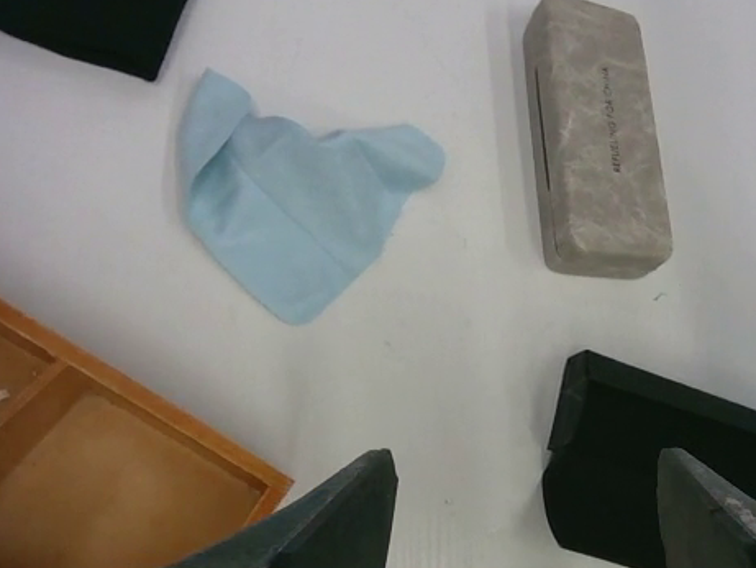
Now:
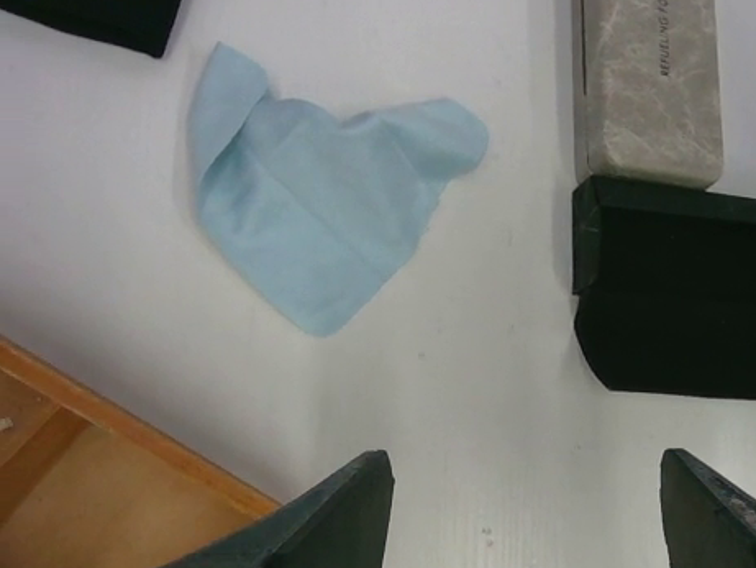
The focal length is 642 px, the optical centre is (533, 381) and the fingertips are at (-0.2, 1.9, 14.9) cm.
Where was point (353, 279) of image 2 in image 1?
[325, 275]
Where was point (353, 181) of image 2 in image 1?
[326, 188]
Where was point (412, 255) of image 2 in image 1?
[378, 255]
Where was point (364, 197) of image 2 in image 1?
[336, 203]
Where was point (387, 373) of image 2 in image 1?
[357, 359]
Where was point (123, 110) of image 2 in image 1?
[119, 124]
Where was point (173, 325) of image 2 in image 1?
[161, 311]
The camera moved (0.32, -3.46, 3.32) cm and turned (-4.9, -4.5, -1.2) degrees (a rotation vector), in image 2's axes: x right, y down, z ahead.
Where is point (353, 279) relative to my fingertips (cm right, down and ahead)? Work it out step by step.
Match in image 1: (325, 275)
Lens distortion: small
Without the rotation = (325, 275) rotated by (4.9, 4.5, 1.2) degrees = (379, 217)
Parallax in y = 217 − 279 = -62 px
Pixels from centre = 217 − 381 = -164 px
Depth = (focal length × move down − pixels from centre × move ahead) ÷ parallax = (642 × (-3.46) − (-164) × 3.32) ÷ (-62) = (-2221.32 − (-544.48)) ÷ (-62) = -1676.84 ÷ (-62) = 27.0 cm
Right of the camera = (x − centre x) × depth ÷ focal length = (353 − 533) × 27.0 ÷ 642 = -7.6 cm
Down from the camera = (y − centre y) × depth ÷ focal length = (279 − 381) × 27.0 ÷ 642 = -4.3 cm
Offset = (right, down, depth) − fingertips = (-7.6, -4.3, 27.0) − (-0.2, 1.9, 14.9) = (-7.4, -6.2, 12.1) cm
If I closed now, would that point be between the fingertips? no
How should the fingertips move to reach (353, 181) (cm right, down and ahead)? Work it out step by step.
Match in image 1: (326, 188)
Lens distortion: small
Without the rotation = (326, 188) rotated by (4.9, 4.5, 1.2) degrees = (380, 128)
Parallax in y = 128 − 181 = -53 px
Pixels from centre = 128 − 381 = -253 px
Depth = (focal length × move down − pixels from centre × move ahead) ÷ parallax = (642 × (-3.46) − (-253) × 3.32) ÷ (-53) = (-2221.32 − (-839.96)) ÷ (-53) = -1381.36 ÷ (-53) = 26.1 cm
Right of the camera = (x − centre x) × depth ÷ focal length = (353 − 533) × 26.1 ÷ 642 = -7.3 cm
Down from the camera = (y − centre y) × depth ÷ focal length = (181 − 381) × 26.1 ÷ 642 = -8.1 cm
Offset = (right, down, depth) − fingertips = (-7.3, -8.1, 26.1) − (-0.2, 1.9, 14.9) = (-7.1, -10.0, 11.2) cm
If I closed now, would that point be between the fingertips? no
